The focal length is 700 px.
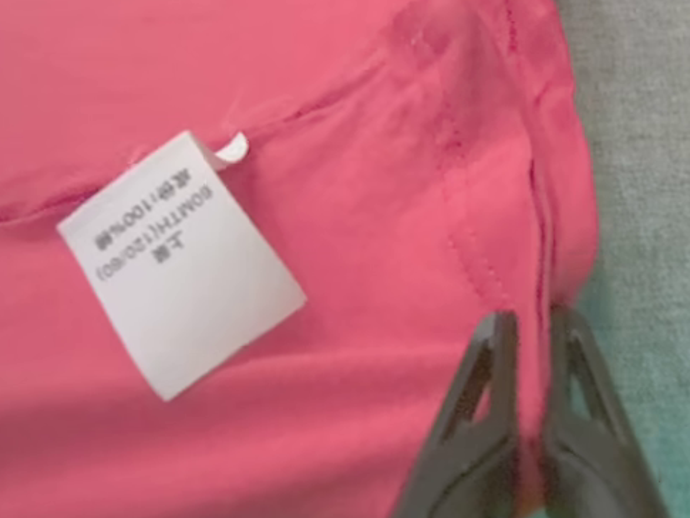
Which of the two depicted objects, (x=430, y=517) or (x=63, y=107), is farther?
(x=63, y=107)

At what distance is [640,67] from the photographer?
154mm

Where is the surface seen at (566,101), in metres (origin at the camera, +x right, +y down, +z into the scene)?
(0.044, -0.032, 0.137)

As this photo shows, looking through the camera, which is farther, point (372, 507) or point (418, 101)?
point (418, 101)

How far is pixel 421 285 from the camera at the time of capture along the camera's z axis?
0.13 meters

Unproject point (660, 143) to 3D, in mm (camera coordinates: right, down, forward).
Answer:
(66, -25, 139)

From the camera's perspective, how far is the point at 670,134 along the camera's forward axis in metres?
0.14

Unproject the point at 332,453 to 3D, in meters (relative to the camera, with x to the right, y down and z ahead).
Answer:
(-0.002, 0.030, 0.110)

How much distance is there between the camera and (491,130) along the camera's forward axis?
13.8cm

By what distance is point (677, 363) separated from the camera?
4.30 inches

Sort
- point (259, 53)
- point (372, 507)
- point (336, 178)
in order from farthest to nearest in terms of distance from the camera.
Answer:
point (259, 53), point (336, 178), point (372, 507)

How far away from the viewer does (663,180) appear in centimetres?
13.2

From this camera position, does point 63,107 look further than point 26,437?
Yes

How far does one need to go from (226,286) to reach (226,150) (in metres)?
0.04

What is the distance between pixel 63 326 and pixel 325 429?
0.192 feet

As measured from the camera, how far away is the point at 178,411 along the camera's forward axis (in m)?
0.12

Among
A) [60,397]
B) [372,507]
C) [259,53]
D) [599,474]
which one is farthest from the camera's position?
[259,53]

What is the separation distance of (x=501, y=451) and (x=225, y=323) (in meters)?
0.06

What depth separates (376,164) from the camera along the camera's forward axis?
14.8cm

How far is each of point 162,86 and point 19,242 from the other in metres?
0.06

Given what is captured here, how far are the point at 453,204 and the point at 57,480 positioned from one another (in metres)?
0.08

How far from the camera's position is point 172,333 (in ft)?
0.42

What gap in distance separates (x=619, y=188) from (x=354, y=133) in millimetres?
58
